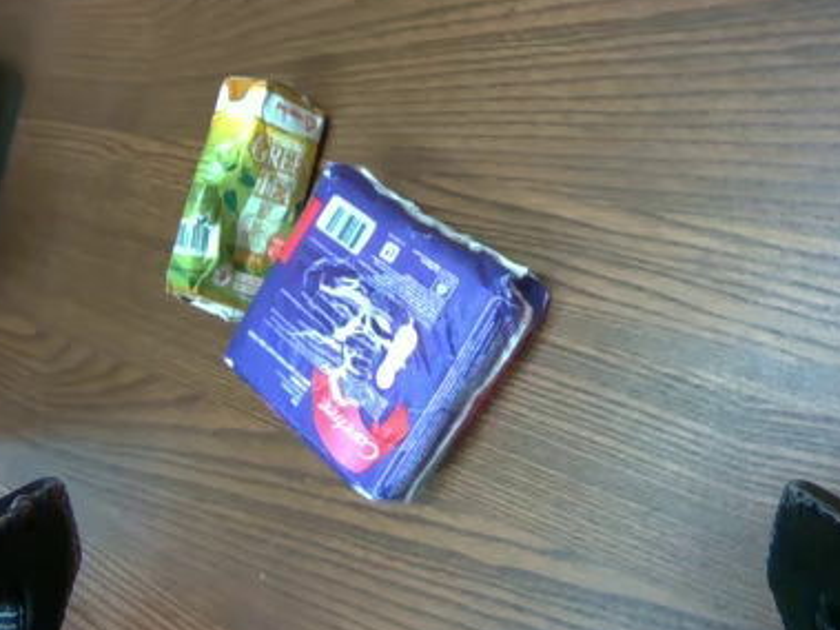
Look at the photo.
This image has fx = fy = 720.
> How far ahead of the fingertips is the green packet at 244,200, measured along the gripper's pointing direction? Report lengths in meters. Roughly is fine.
I'd say 0.32 m.
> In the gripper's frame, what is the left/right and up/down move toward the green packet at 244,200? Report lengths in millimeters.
The alignment correction needed for the green packet at 244,200 in the tool frame is 103 mm to the left and 73 mm down.
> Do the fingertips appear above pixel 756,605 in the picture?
Yes.
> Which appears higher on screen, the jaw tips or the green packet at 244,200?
The green packet at 244,200 is higher in the photo.
